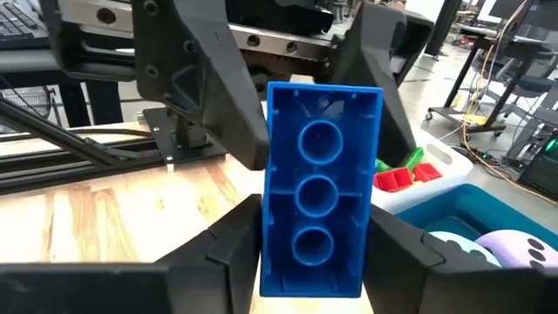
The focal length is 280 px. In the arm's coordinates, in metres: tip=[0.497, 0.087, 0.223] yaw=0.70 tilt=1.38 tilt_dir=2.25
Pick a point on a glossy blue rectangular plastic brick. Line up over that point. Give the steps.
Glossy blue rectangular plastic brick: pixel (318, 223)
Where the gripper would land: (306, 206)
Gap right in the picture ≈ 0.001 m
Gap up in the picture ≈ -0.018 m
Picture right, in the arm's axes = (cos(yaw), sin(yaw)) = (cos(0.70), sin(0.70)) = (0.765, 0.644)
Picture up, in the arm's axes = (-sin(yaw), cos(yaw)) = (-0.644, 0.765)
Move = gap right · picture right + gap up · picture up = 0.001 · (0.765, 0.644) + (-0.018) · (-0.644, 0.765) = (0.012, -0.013) m
Target = tip + move = (0.497, 0.087) + (0.012, -0.013) = (0.509, 0.074) m
Distance to move = √(0.012² + (-0.013)²) = 0.018 m
Lined up before moving (within 0.02 m)? 0.018 < 0.02, so yes
